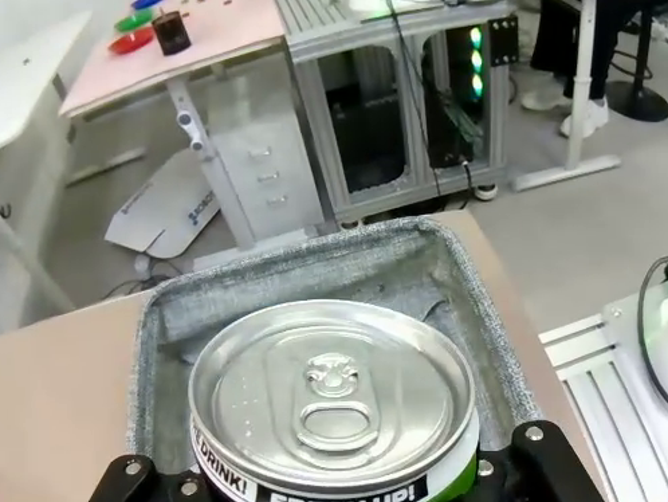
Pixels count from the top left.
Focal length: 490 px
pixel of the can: 331,395
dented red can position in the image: not in frame
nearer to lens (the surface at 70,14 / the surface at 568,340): surface at 568,340
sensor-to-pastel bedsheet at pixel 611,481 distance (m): not in this picture
